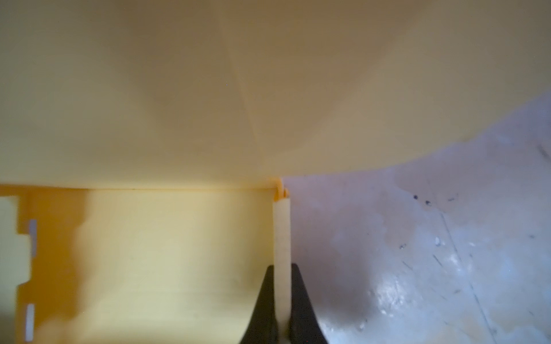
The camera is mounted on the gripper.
How far does the camera sit from the spot at column 403, row 312? The range from the camera to the spot at column 403, row 312 is 9 centimetres.
Distance of the spot at column 326, row 226 relative to the spot at column 324, row 330? The distance separating the spot at column 324, row 330 and the spot at column 326, row 226 is roughly 5 centimetres.
How far off is the spot at column 324, row 330 from whoever took this picture? The distance from the camera to the spot at column 324, row 330 is 10 centimetres.
Compute the depth of the spot at column 228, row 311 in camera coordinates. From where the picture was taken, the spot at column 228, row 311 is about 11 centimetres away.
